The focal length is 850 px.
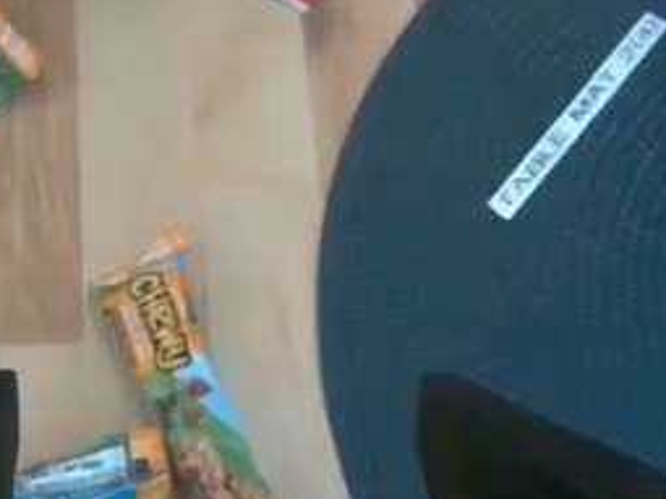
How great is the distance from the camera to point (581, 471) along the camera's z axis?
3.25 inches

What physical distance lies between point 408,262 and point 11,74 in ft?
0.53

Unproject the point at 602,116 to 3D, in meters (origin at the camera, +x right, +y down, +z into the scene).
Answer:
(0.092, -0.047, 0.331)

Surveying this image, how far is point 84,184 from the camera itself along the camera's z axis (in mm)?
307

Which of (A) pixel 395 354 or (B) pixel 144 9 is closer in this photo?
(A) pixel 395 354

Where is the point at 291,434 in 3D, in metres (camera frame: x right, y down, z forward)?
(-0.015, 0.062, 0.286)

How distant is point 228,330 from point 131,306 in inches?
1.43

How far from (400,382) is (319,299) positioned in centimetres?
3.9

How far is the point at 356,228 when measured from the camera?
31.0 cm

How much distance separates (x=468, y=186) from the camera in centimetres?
31.8

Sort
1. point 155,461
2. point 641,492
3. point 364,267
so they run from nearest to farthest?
point 641,492, point 155,461, point 364,267

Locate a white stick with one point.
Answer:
(581, 116)

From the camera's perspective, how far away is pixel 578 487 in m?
0.08

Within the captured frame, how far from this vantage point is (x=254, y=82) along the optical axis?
0.33 metres

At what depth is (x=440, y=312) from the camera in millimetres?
303

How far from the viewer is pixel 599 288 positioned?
31.0 centimetres

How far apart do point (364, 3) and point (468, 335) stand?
13.3cm

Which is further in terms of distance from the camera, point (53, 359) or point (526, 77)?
point (526, 77)
